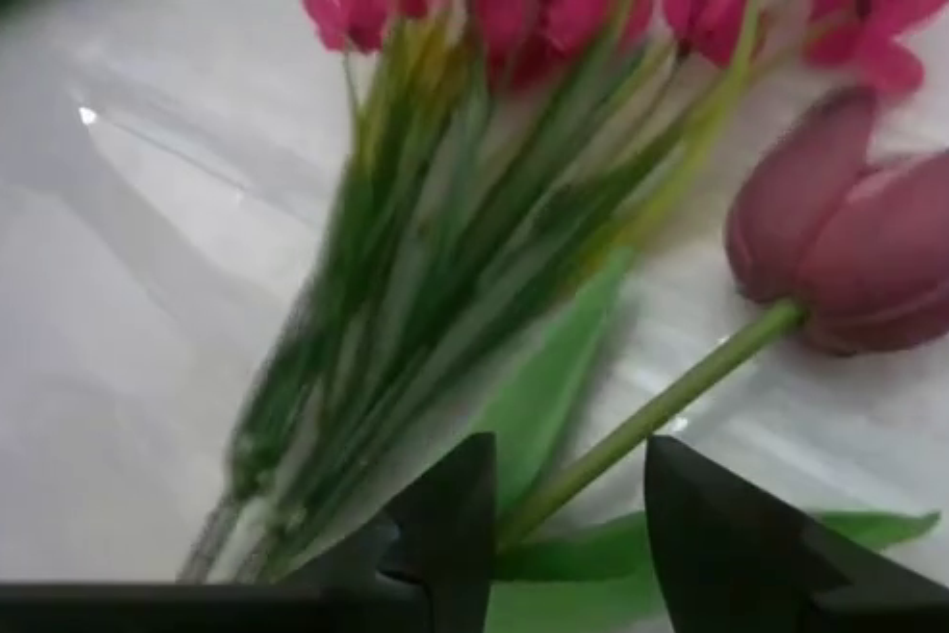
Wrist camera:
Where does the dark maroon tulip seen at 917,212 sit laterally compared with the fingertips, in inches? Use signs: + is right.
1.5
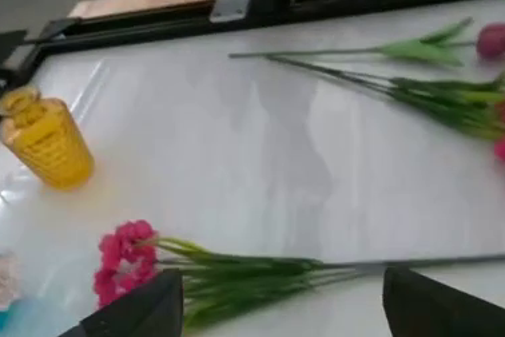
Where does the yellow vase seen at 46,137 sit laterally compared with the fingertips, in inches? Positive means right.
-8.2
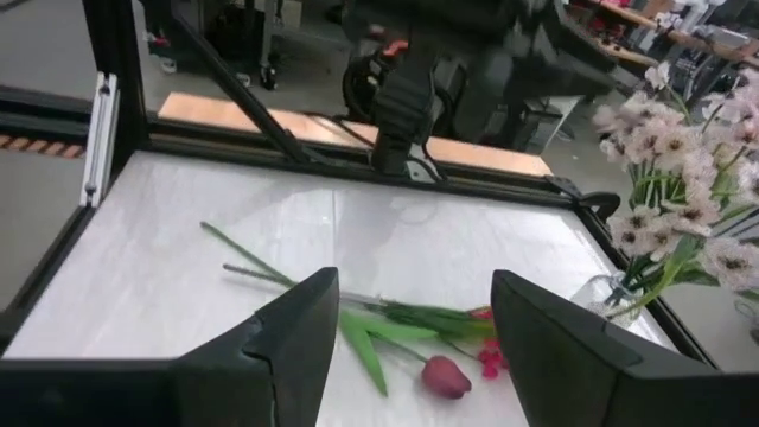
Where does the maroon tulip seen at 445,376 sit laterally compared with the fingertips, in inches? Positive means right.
1.8
